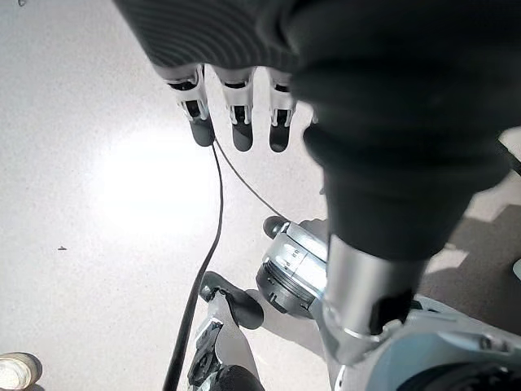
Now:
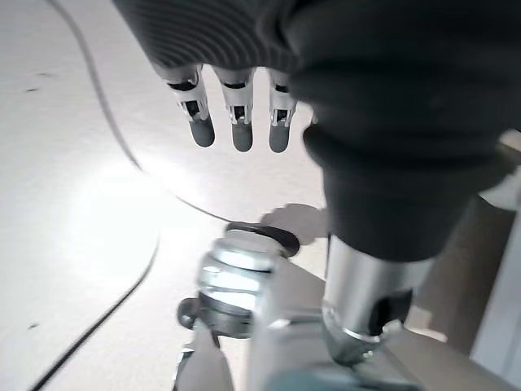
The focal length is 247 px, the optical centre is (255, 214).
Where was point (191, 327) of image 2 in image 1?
[208, 299]
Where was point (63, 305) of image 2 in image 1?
[95, 239]
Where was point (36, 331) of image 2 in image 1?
[61, 255]
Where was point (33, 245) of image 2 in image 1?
[88, 175]
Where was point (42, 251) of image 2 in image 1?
[94, 183]
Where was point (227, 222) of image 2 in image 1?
[268, 213]
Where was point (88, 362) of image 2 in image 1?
[99, 299]
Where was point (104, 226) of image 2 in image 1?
[157, 180]
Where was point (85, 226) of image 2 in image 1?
[141, 173]
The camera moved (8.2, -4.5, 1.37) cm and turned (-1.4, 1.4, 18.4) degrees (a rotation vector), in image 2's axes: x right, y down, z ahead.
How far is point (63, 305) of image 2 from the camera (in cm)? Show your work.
Same point in image 1: (95, 239)
Lens distortion: small
Corrected for the turn = (95, 239) rotated by (1.4, -1.4, -18.4) degrees = (103, 284)
Parallax in x = 103 − 63 = 40 px
Pixels from centre = 103 − 255 = -152 px
Depth = (focal length × move right − pixels from centre × move ahead) / parallax = (247 × 8.2 − (-152) × 1.37) / 40 = (2025.4 − (-208.24)) / 40 = 2233.64 / 40 = 55.8 cm
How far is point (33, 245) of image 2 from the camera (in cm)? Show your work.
Same point in image 1: (88, 175)
Lens distortion: small
Corrected for the turn = (88, 175) rotated by (1.4, -1.4, -18.4) degrees = (74, 225)
Parallax in x = 74 − 33 = 41 px
Pixels from centre = 74 − 255 = -181 px
Depth = (focal length × move right − pixels from centre × move ahead) / parallax = (247 × 8.2 − (-181) × 1.37) / 41 = (2025.4 − (-247.97)) / 41 = 2273.37 / 41 = 55.4 cm
